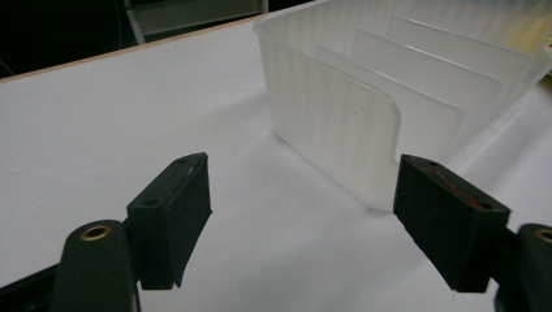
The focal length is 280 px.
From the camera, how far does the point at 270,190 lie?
208 mm

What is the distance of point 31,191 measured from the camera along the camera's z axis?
0.211 metres

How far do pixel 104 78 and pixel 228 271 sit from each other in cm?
28.4

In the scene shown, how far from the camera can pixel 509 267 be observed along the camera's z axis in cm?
6.4

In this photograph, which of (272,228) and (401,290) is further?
(272,228)

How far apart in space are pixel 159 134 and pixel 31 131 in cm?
12.2

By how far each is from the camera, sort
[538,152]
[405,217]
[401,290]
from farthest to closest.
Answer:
1. [538,152]
2. [401,290]
3. [405,217]

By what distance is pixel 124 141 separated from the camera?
0.250 meters

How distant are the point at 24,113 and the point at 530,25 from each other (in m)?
0.482

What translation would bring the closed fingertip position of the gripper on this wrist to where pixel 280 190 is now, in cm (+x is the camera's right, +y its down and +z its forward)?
(-0.6, 1.8, 9.5)

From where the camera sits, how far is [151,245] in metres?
0.068

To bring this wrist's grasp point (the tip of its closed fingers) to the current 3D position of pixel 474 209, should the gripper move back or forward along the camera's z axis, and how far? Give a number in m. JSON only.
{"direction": "back", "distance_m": 0.047}

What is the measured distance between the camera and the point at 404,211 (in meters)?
0.097

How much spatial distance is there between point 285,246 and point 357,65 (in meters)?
0.143

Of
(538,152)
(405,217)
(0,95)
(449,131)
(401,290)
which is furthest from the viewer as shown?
(0,95)

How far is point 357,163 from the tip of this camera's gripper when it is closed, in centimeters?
8.1

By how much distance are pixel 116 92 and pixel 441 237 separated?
32.8cm

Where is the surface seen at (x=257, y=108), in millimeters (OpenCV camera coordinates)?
(-19, -47, 281)

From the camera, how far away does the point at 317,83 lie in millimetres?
171

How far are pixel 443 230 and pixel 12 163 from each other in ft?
1.007

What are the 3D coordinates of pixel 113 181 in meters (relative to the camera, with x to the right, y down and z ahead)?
(-0.125, 0.019, 0.217)

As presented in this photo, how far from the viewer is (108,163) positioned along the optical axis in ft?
0.755

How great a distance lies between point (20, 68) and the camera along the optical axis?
4.231ft

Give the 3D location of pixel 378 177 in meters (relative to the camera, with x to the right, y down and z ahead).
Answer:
(0.063, 0.013, 0.175)

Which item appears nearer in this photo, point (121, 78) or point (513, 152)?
point (513, 152)

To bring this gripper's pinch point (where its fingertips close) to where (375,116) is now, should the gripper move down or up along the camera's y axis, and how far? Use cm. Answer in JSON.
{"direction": "up", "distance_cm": 2.8}

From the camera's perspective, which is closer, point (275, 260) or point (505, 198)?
point (275, 260)
